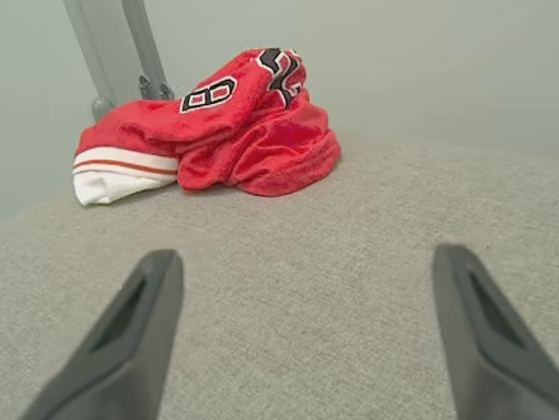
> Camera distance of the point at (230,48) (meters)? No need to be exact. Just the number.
1.00
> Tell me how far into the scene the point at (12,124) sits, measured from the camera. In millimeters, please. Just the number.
1009
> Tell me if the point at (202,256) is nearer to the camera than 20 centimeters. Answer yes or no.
No
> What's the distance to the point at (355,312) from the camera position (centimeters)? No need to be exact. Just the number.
30
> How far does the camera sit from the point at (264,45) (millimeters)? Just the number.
946
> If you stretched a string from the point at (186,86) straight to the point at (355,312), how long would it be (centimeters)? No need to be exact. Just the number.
89
